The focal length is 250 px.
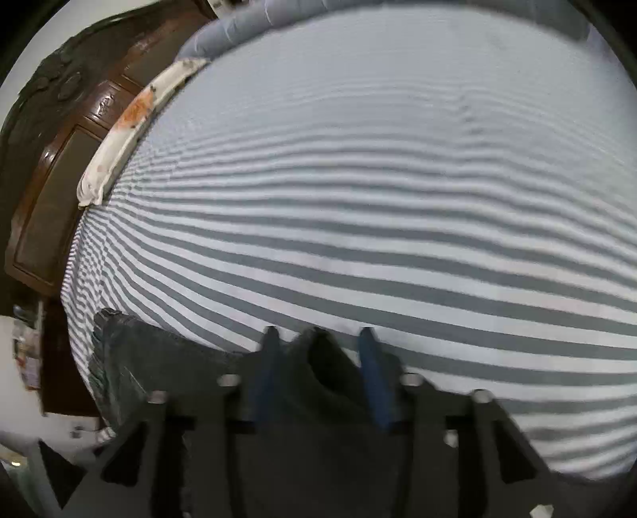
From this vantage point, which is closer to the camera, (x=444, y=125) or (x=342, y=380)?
(x=342, y=380)

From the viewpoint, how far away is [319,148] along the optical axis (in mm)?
200

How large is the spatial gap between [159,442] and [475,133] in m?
0.257

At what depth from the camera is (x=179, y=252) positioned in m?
0.229

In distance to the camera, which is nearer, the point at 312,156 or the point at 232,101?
the point at 312,156

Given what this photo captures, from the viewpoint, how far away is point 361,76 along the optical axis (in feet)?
0.730

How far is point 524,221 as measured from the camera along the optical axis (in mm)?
116

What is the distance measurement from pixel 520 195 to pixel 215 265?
248mm

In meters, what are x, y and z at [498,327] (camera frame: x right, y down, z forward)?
(0.102, 0.034, 0.107)

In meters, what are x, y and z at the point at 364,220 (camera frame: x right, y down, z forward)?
(0.031, -0.032, 0.161)

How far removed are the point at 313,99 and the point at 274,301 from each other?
0.748 ft

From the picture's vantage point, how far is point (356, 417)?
10.2 cm

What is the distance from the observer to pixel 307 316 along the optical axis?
0.503ft

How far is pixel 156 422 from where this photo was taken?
49 mm

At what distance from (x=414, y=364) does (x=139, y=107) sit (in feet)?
2.876

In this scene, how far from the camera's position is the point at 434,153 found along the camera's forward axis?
157 millimetres

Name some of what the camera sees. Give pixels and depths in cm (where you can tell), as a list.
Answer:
- dark carved wooden headboard (60,152)
- white floral pillow (131,120): 46.1 cm

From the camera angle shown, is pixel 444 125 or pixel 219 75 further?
pixel 219 75
